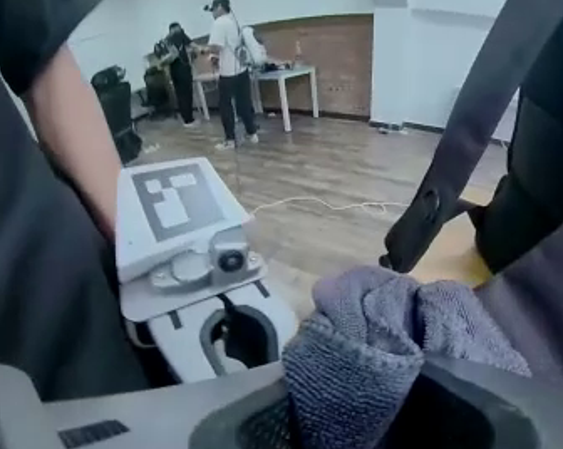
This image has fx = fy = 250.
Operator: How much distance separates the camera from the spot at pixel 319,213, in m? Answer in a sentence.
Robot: The range from the camera to the spot at pixel 319,213 is 1.758 m.
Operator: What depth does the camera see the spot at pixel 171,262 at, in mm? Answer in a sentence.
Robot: From the lens, the spot at pixel 171,262 is about 174 mm away.
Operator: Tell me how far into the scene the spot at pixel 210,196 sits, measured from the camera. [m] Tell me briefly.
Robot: The spot at pixel 210,196 sits 0.194 m from the camera.
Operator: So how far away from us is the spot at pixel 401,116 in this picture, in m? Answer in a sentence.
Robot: In camera coordinates, the spot at pixel 401,116 has a depth of 2.782 m.
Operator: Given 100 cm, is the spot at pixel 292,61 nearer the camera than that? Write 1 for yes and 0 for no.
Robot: 0
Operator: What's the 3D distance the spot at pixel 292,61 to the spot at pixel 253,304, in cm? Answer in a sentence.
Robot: The segment joining the spot at pixel 292,61 and the spot at pixel 253,304 has a length of 388.2 cm.
